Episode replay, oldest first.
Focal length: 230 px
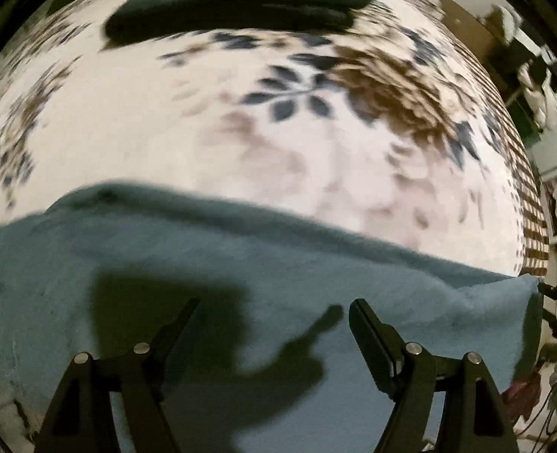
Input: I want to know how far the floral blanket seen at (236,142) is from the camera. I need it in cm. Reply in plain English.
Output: In this image, the depth of the floral blanket seen at (236,142) is roughly 17.8cm.
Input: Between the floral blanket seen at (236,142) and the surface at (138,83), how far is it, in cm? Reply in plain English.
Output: The actual distance between the surface at (138,83) and the floral blanket seen at (236,142) is close to 14.5cm.
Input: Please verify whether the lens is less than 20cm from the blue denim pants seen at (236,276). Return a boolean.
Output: true
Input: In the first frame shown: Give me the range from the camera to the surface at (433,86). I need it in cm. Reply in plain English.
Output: The surface at (433,86) has a depth from the camera of 22.7cm.
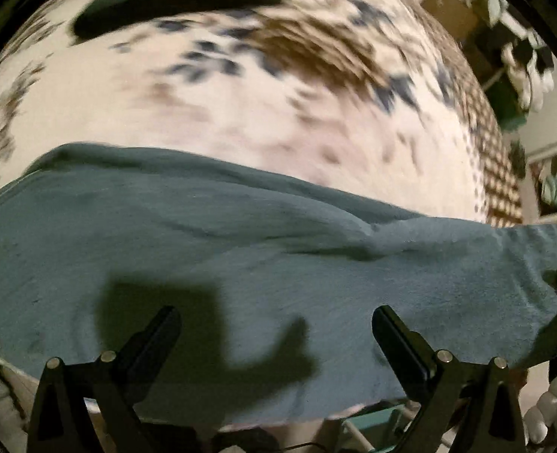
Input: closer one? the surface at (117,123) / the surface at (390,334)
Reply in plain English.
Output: Comparing the surface at (117,123) and the surface at (390,334), the smaller distance from the camera belongs to the surface at (390,334).
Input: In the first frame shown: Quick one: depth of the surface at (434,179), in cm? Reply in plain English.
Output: The camera is separated from the surface at (434,179) by 19.5cm.
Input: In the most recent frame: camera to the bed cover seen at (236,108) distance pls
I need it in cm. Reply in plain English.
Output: From the lens, the bed cover seen at (236,108) is about 16.0cm away.
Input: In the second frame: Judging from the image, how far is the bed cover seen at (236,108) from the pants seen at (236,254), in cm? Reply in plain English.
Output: Measured point to point, the bed cover seen at (236,108) and the pants seen at (236,254) are 11.1cm apart.
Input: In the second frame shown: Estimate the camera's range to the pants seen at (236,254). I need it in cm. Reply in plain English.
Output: Along the camera's viewing axis, the pants seen at (236,254) is 15.5cm out.
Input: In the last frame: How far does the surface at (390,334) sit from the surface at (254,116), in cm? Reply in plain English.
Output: As the crow flies, the surface at (254,116) to the surface at (390,334) is 16.6cm.
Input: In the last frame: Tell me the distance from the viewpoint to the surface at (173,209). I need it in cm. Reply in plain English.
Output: Seen from the camera, the surface at (173,209) lies at a depth of 14.6cm.
